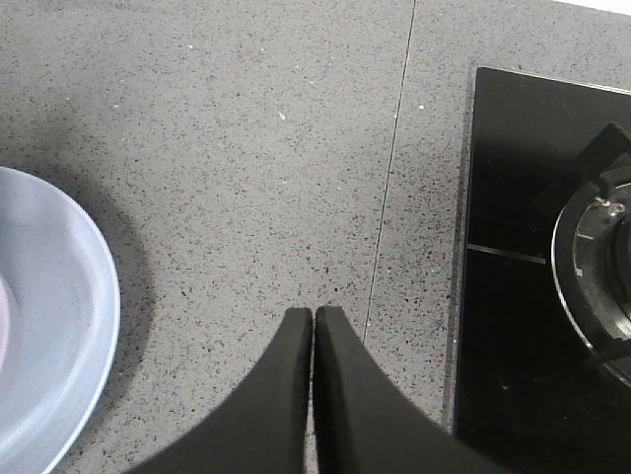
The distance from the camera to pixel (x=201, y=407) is 29.2 cm.
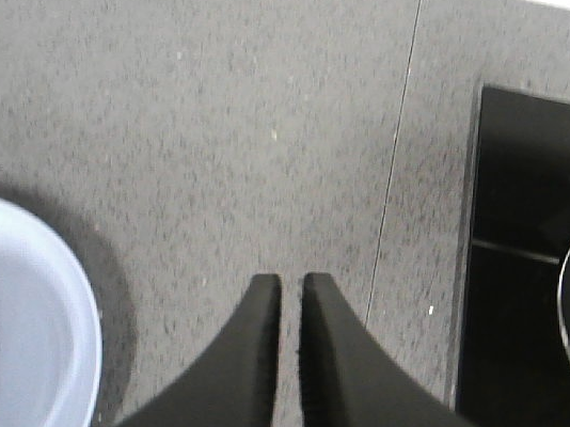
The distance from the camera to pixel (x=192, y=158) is 38.7 cm.
